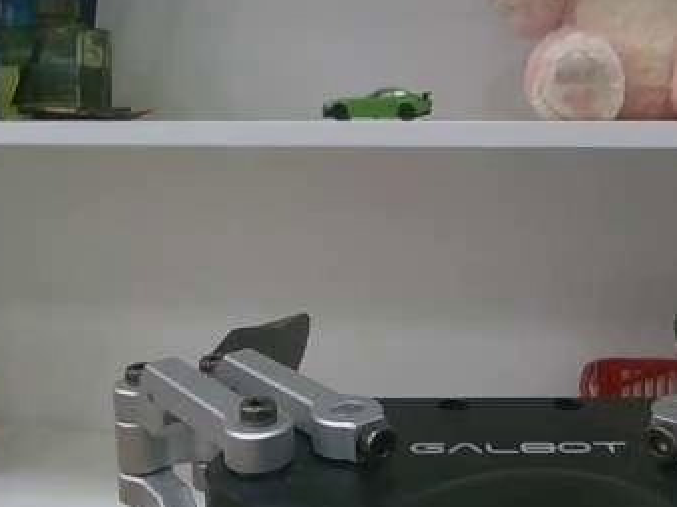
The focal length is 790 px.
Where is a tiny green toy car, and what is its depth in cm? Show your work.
Pixel: (385, 104)
Endpoints: (325, 104), (431, 104)
Size in the image = 431 - 325 = 106 px
True size ≈ 7.8 cm
Depth = focal length * true size / size in the image = 790 * 7.8 / 106 = 58.1 cm
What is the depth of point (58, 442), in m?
0.836
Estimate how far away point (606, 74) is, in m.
0.547
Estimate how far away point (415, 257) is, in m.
0.802
